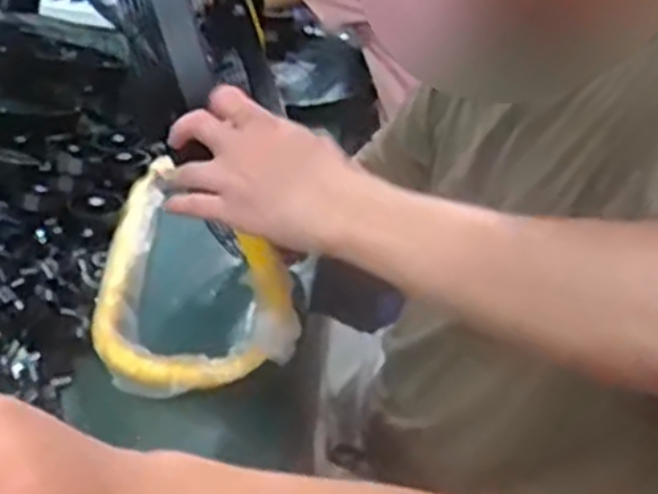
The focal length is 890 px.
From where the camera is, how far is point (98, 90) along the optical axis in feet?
4.768

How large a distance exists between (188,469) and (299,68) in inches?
56.60

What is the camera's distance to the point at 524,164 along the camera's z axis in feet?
2.546

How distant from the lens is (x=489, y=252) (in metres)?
0.533

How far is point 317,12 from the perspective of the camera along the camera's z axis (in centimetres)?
160.1

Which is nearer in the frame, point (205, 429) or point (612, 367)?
point (612, 367)

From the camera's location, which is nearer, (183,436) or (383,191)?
(383,191)

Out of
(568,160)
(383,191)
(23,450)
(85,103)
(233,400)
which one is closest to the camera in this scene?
(23,450)

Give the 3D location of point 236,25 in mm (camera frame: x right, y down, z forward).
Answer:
(-126, -304, 1196)

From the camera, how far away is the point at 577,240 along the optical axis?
0.507m

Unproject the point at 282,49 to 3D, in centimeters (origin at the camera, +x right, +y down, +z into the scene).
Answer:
(-9.2, -39.5, 175.8)

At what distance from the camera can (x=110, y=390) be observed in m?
0.840

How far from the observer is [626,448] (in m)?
0.847

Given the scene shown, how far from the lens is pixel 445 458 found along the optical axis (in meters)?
0.938

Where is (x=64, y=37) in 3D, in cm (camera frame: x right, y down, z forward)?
(-44.1, -35.0, 141.8)

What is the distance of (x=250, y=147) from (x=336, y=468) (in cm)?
51.7

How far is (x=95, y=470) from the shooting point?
1.217 feet

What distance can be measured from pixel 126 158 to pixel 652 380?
2.871 feet

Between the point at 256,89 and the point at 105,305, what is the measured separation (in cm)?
45.5

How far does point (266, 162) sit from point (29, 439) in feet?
1.071

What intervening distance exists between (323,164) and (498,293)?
160 mm

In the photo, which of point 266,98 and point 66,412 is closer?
point 66,412

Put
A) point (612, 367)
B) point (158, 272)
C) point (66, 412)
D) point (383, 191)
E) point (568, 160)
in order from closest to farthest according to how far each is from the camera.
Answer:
point (612, 367)
point (383, 191)
point (568, 160)
point (66, 412)
point (158, 272)
